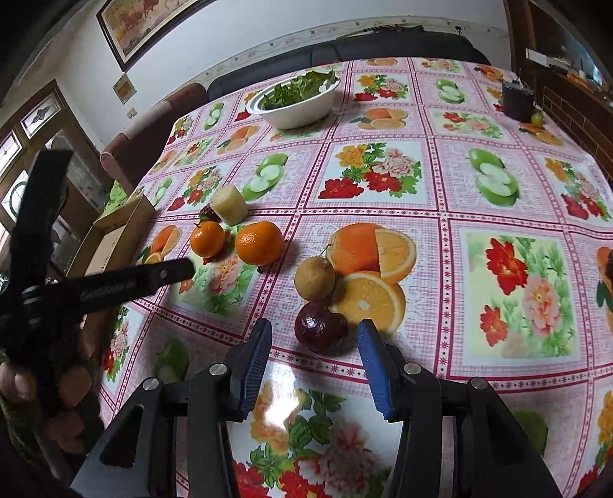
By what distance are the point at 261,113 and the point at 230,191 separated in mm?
155

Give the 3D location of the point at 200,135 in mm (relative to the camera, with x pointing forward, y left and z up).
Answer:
(438, 256, 294)

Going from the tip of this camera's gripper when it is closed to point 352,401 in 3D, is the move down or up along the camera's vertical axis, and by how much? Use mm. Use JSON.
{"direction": "down", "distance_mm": 39}

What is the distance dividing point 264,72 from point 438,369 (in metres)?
1.641

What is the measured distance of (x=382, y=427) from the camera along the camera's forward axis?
0.098m

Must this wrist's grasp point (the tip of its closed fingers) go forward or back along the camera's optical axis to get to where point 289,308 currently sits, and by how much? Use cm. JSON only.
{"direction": "forward", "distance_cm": 2.9}

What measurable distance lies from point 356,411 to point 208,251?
0.563ft

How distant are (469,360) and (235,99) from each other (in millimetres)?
601

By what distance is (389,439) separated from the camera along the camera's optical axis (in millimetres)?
93

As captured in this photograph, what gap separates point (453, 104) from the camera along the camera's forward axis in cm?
26.0

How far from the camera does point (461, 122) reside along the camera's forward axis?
0.228 m

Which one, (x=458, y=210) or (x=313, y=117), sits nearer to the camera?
(x=458, y=210)

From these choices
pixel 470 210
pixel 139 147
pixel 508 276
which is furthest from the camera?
pixel 139 147

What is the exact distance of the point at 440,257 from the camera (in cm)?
14.5

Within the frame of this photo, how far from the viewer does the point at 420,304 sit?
0.433 feet

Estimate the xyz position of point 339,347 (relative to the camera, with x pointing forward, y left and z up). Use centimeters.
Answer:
(13.2, -1.6, -4.9)

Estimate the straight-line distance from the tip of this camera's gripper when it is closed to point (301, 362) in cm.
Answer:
2.5

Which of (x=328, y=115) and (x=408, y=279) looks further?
(x=328, y=115)

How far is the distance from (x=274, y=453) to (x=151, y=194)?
0.471 meters

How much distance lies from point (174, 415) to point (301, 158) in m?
0.268

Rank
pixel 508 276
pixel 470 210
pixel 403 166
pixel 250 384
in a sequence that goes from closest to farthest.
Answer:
pixel 250 384 < pixel 508 276 < pixel 470 210 < pixel 403 166

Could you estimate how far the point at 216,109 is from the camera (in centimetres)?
44.0

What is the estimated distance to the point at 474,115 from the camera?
0.234 meters

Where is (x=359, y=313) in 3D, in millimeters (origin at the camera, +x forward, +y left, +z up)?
(141, -29, -31)

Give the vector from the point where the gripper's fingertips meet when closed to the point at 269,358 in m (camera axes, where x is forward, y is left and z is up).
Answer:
(0.011, 0.028, -0.024)

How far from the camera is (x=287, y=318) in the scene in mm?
154

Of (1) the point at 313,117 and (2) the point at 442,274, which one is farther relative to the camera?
(1) the point at 313,117
